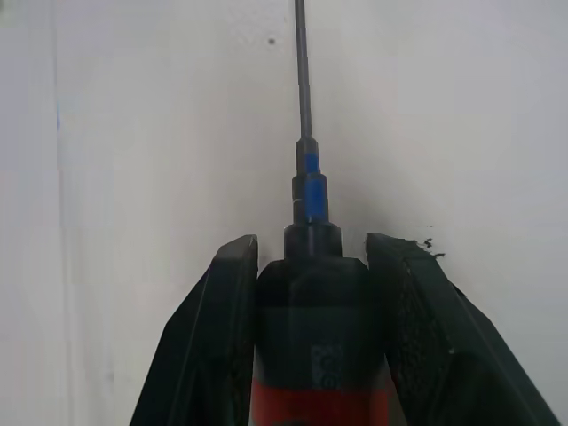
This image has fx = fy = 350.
> Need the closer of pixel <274, 114> and the electric screwdriver located at <311, 311> to the camera.
The electric screwdriver located at <311, 311>.
> Is pixel <397, 278> more in the foreground than pixel <232, 222>?
Yes.
> how far away is pixel <397, 278> from the electric screwdriver located at <311, 311>
Answer in mm.
21 mm.
> What is the depth value of pixel <271, 261> (mm)?
108 mm.
> What's the camera's distance to pixel <352, 199> (mm)?
107 mm.
> Pixel <352, 199> to pixel <274, 114>, how far (mm)?
43 mm.
